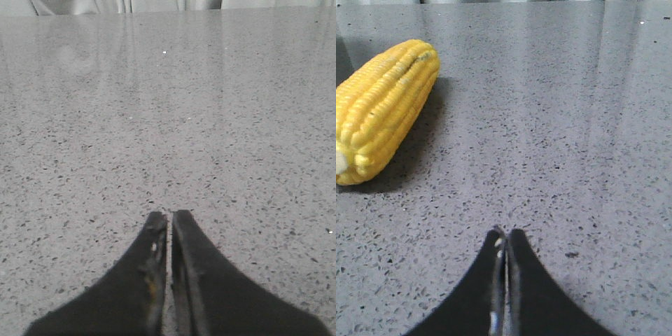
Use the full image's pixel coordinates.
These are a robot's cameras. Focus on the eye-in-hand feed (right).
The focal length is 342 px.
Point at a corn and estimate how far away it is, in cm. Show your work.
Pixel: (370, 113)
Opposite edges: (345, 80), (403, 139)
Span in pixels = √((403 − 345)² + (139 − 80)²) = 83 px
Physical span ≈ 4.8 cm
Depth = focal length × physical span / span in pixels = 342 × 4.8 / 83 = 19.8 cm
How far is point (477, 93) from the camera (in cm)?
29.5
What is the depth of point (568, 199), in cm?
19.0
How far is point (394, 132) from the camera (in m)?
0.20
